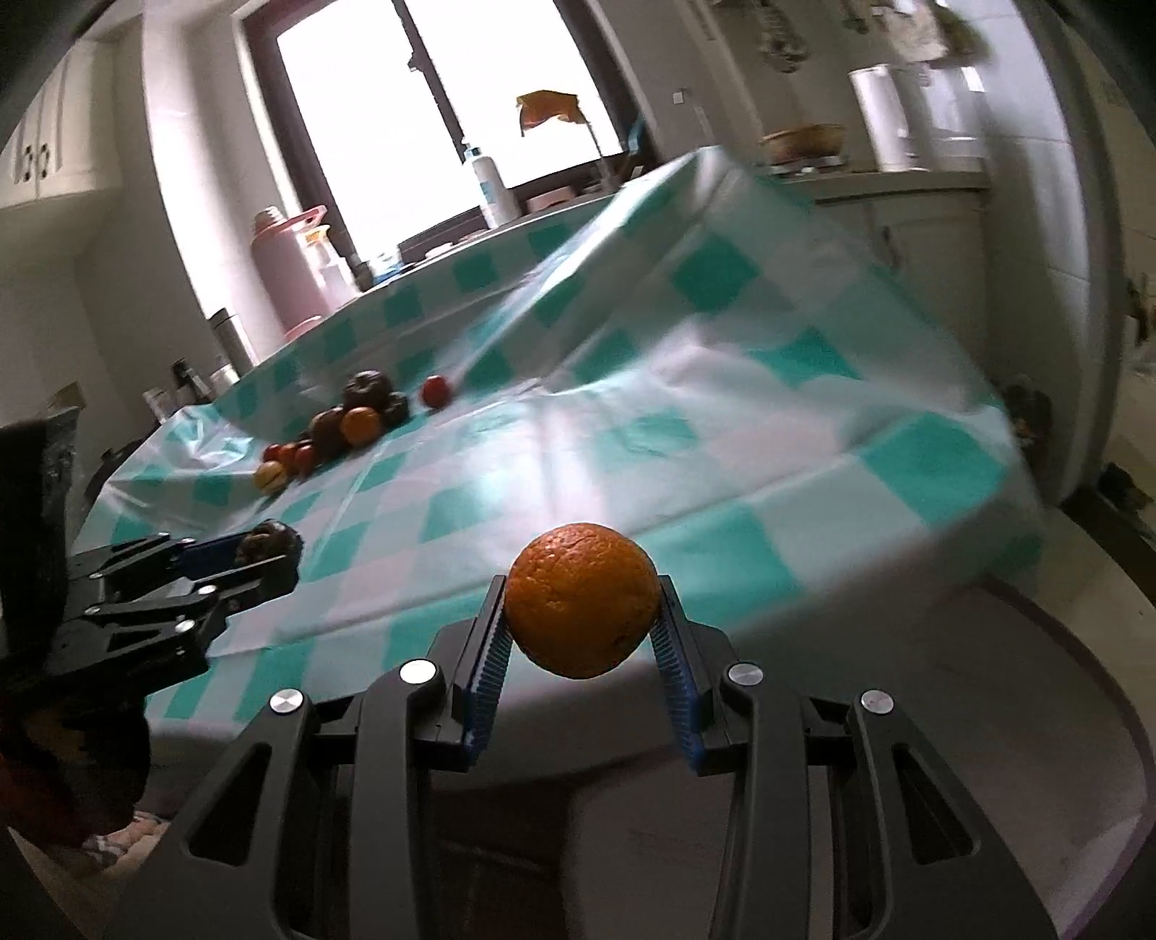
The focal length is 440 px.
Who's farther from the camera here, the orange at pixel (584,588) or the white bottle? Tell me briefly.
The white bottle.

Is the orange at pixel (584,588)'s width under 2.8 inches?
yes

